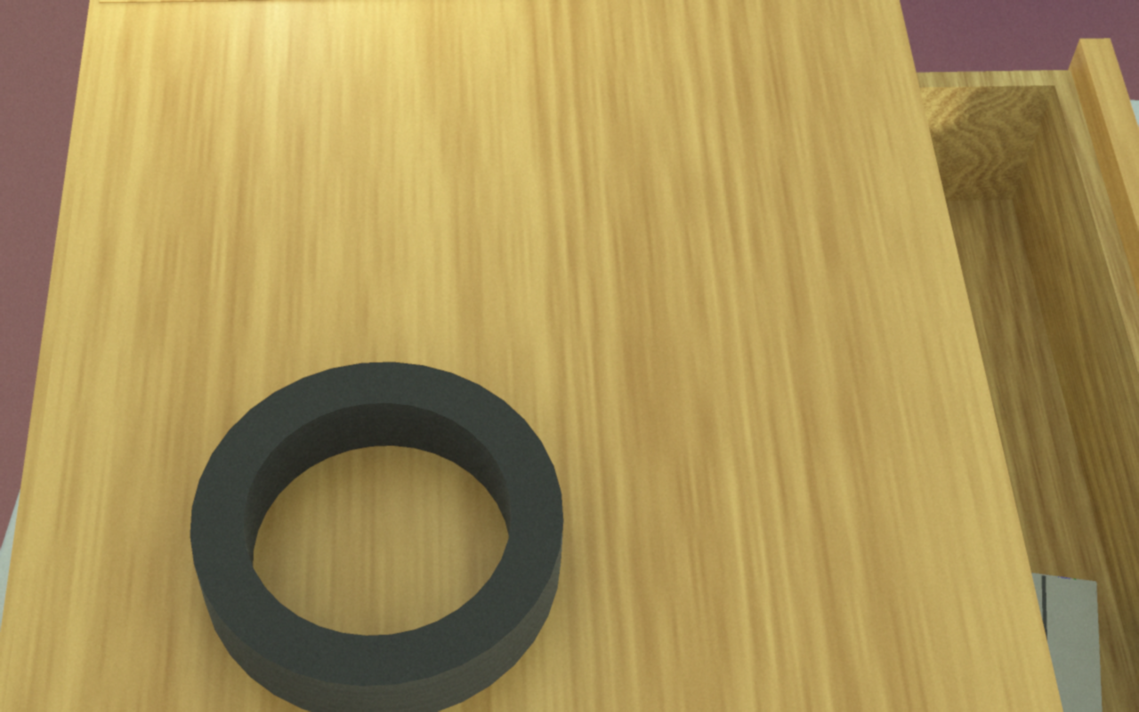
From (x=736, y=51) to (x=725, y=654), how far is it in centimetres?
24.2

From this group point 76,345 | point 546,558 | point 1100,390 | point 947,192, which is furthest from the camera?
point 947,192

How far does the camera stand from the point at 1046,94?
2.275 ft

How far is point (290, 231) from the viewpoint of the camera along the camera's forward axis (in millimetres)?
591

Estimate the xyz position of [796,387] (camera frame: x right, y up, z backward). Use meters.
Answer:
(0.072, -0.010, -0.562)

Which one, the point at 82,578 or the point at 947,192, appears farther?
the point at 947,192

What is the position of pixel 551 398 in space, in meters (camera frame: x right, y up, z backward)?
(-0.006, -0.013, -0.557)

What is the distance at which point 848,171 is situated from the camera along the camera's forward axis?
616mm

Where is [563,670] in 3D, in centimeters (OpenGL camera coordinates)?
(-0.2, -9.0, -50.3)

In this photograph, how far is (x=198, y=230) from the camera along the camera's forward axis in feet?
1.938

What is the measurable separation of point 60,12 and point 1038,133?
1.689m

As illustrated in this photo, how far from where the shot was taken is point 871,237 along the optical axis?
1.965 ft

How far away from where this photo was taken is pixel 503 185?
606 millimetres

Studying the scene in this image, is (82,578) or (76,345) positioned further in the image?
(76,345)

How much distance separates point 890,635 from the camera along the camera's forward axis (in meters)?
0.513

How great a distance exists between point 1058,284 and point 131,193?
35.3 centimetres

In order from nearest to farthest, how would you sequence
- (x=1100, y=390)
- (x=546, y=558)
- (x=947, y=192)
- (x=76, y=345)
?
1. (x=546, y=558)
2. (x=76, y=345)
3. (x=1100, y=390)
4. (x=947, y=192)

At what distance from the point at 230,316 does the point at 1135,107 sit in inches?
28.04

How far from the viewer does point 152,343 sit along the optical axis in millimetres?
564

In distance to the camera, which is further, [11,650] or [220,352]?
[220,352]

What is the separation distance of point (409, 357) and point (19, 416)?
135.9 cm

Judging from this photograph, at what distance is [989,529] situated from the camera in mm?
535

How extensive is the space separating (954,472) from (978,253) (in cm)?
20.5
